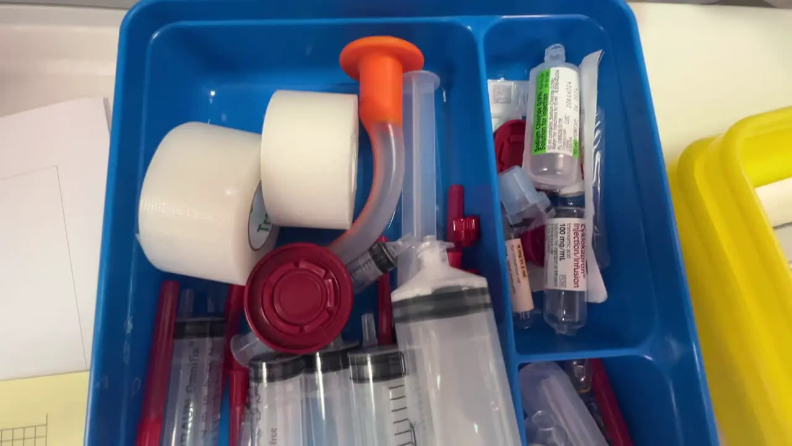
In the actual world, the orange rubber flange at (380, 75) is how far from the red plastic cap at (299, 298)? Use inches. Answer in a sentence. It's about 3.7 inches.
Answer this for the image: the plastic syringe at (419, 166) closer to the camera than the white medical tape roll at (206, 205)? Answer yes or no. no
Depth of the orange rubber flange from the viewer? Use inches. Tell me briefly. About 10.3 inches from the camera.
